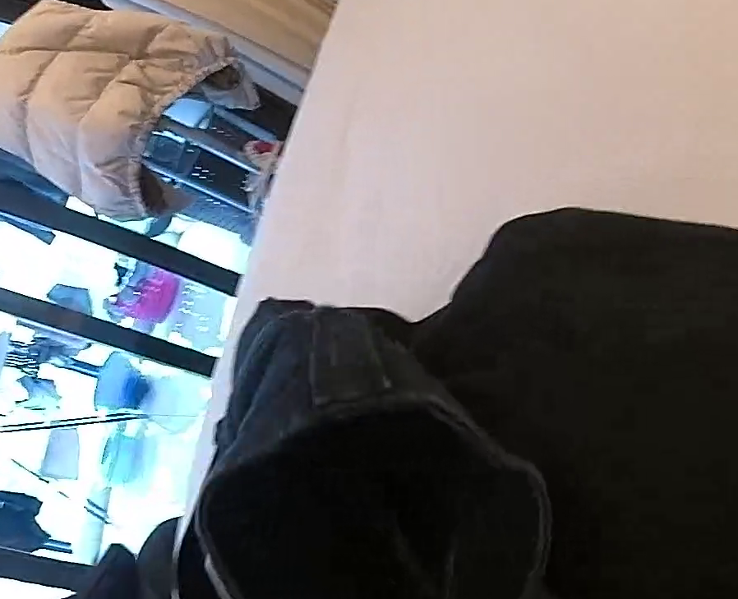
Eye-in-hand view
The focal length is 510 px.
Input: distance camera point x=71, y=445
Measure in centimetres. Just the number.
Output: 214.9
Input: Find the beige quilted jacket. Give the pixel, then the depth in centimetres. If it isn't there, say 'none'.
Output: x=108, y=95, 96.1 centimeters
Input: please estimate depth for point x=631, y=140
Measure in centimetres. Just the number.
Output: 20.4
